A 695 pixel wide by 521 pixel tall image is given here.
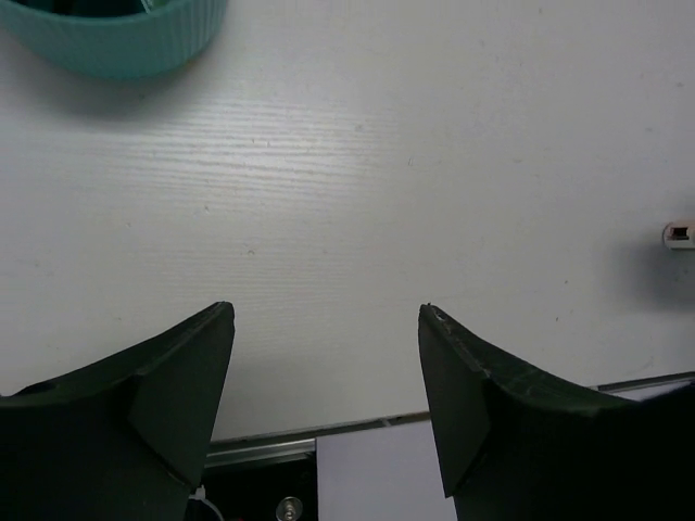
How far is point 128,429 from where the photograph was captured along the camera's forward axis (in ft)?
0.256

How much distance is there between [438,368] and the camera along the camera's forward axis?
4.53 inches

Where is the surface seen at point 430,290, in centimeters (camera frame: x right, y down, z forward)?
(7.4, 2.1, 34.6)

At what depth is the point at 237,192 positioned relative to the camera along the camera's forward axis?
29.6 centimetres

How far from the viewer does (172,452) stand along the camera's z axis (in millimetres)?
97

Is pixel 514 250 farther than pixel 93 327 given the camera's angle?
Yes

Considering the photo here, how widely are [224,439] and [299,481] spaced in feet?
0.213

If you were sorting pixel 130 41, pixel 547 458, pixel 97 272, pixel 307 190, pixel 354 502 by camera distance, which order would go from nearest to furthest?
pixel 547 458
pixel 130 41
pixel 97 272
pixel 307 190
pixel 354 502

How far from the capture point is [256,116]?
29.8cm

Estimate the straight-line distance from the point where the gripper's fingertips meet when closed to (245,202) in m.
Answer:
0.172

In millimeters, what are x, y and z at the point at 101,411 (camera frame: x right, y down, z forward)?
(-39, 24, 69)

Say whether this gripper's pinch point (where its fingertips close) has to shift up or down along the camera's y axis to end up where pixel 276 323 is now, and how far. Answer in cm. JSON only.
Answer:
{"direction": "down", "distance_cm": 2.6}

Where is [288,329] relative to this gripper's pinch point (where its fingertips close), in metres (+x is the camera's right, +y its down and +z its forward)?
(-0.032, 0.031, 0.162)

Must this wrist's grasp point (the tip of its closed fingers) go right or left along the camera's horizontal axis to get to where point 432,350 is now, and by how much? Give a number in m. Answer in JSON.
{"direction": "right", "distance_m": 0.032}

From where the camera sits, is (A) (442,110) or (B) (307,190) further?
(A) (442,110)

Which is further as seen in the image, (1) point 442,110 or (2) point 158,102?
(1) point 442,110

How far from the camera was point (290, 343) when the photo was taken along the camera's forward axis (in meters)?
0.313

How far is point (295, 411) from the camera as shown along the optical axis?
1.038 ft

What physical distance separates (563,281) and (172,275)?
33.3 cm

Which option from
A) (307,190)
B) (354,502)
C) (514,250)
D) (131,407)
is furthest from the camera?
(514,250)

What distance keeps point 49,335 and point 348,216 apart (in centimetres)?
21.3

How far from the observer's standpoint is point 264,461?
30.9 centimetres

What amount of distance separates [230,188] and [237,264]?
0.053 m

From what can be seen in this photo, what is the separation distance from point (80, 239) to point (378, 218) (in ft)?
0.671

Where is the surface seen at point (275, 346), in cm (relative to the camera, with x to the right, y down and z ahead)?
(-4.6, 6.0, 31.0)

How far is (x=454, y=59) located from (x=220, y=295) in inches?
10.29

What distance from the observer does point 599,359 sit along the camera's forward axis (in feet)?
1.331
